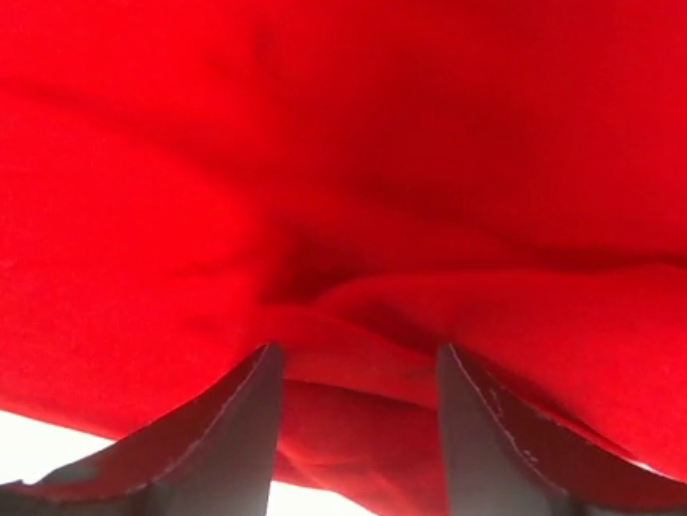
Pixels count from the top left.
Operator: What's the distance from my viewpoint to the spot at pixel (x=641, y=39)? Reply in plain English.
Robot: The distance from the camera to the spot at pixel (x=641, y=39) is 152 millimetres.
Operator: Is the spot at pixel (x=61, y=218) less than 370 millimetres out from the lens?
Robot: Yes
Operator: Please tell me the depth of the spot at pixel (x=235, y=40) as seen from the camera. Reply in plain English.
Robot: Looking through the camera, the spot at pixel (x=235, y=40) is about 174 millimetres away.
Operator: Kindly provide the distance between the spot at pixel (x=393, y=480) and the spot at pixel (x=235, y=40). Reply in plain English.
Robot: A straight line from the spot at pixel (x=393, y=480) to the spot at pixel (x=235, y=40) would be 135 millimetres long.
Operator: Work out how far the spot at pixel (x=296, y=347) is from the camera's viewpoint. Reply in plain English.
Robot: The distance between the lens and the spot at pixel (x=296, y=347) is 184 millimetres.
